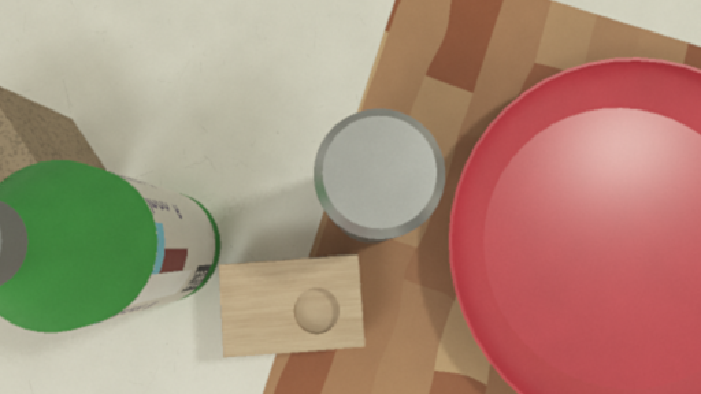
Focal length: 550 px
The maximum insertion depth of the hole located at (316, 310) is 0.7 cm.
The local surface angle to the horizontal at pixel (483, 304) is 31 deg.
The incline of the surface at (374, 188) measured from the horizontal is 0 deg.
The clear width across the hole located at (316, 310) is 2.5 cm.
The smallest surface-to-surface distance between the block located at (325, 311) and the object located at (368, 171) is 0.8 cm.
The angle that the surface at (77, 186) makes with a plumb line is 31 deg.
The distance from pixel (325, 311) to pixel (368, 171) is 12.0 cm.
